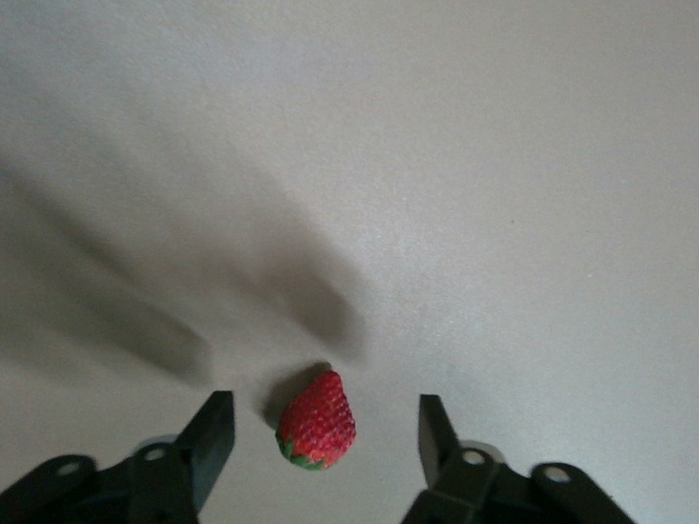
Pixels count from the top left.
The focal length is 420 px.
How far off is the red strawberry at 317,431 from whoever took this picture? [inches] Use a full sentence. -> Relative to the camera, the red strawberry at 317,431 sits at a depth of 6.6 in.
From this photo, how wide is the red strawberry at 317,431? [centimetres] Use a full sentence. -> Width-wise, the red strawberry at 317,431 comes in at 3.2 cm.
